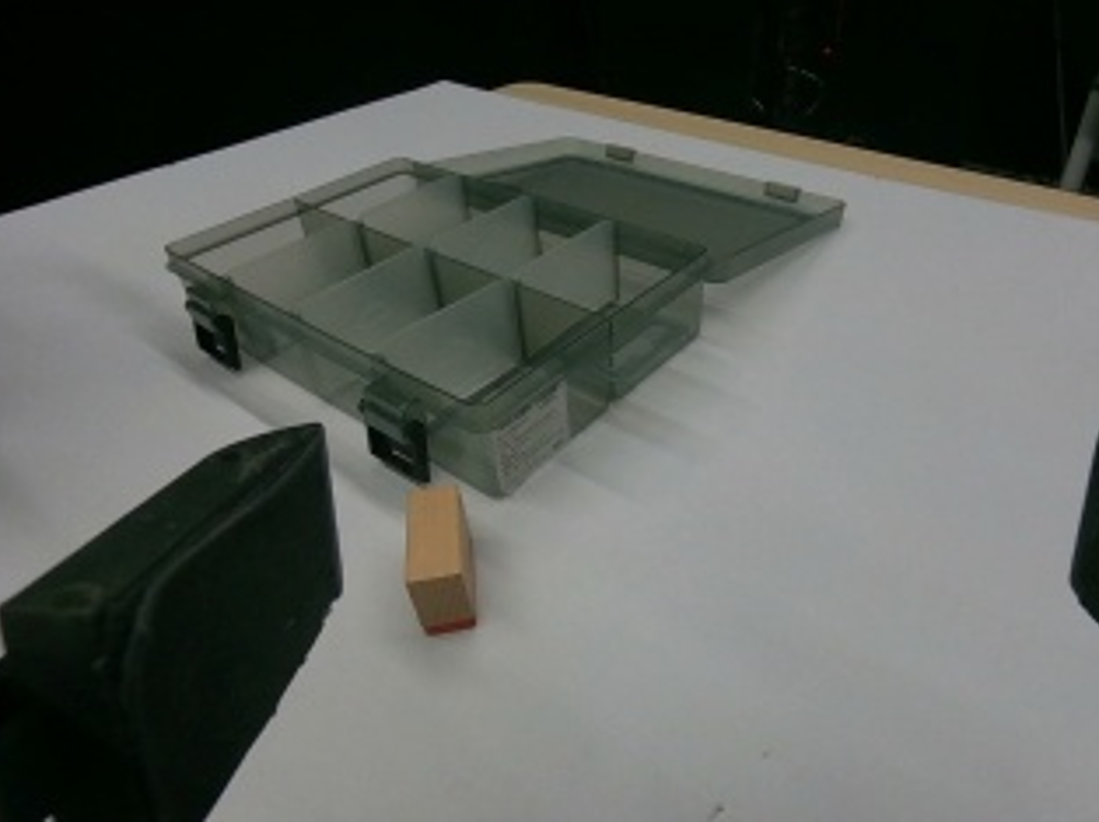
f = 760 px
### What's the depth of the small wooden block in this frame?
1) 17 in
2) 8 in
2

